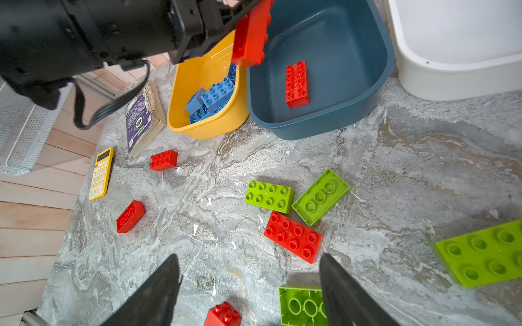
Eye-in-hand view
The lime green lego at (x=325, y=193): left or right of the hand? From what I can see, right.
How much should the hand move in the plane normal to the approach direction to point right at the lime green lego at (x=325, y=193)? Go 9.4 cm right and 4.4 cm down.
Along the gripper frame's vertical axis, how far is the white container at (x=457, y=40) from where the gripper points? Move 10.8 cm up.
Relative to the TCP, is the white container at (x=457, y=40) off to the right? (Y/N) Y
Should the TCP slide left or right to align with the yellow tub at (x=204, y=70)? left
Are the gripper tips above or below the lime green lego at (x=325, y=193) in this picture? In the picture, the gripper tips are below the lime green lego at (x=325, y=193).
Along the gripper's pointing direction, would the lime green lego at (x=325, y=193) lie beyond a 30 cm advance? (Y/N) N
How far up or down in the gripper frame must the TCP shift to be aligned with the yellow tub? Target offset 6.9 cm up.
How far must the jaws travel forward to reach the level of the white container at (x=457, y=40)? 17.9 cm.
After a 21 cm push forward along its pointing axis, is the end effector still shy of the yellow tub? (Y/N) Y
